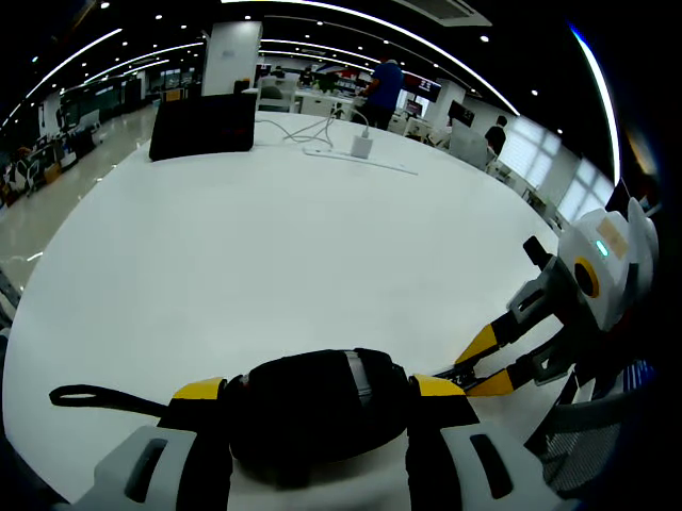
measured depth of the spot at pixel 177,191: 25.9 centimeters
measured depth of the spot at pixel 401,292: 22.2 centimeters
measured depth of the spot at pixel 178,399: 6.7 centimeters
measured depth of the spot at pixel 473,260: 30.5 centimeters
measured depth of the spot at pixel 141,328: 12.9 centimeters
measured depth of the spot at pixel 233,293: 17.7 centimeters
